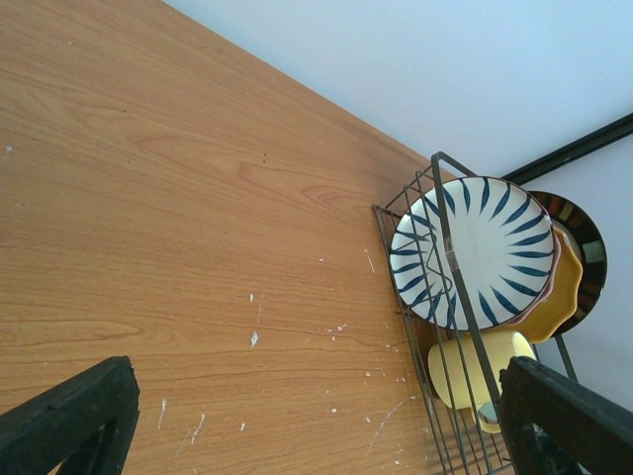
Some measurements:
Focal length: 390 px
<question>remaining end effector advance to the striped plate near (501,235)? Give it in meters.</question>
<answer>Roughly 0.361 m.</answer>
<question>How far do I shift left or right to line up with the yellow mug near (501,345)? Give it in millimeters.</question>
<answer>Right: 206 mm.</answer>
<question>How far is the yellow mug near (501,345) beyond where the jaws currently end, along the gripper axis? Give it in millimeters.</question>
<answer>Roughly 271 mm.</answer>
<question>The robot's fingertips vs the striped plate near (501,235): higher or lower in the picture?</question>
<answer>Lower.</answer>
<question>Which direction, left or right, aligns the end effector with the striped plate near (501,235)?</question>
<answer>Right.</answer>
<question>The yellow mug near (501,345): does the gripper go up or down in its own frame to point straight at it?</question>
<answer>Down.</answer>
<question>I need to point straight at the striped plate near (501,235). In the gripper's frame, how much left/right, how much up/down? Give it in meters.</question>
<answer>Right: 0.225 m, then down: 0.122 m.</answer>
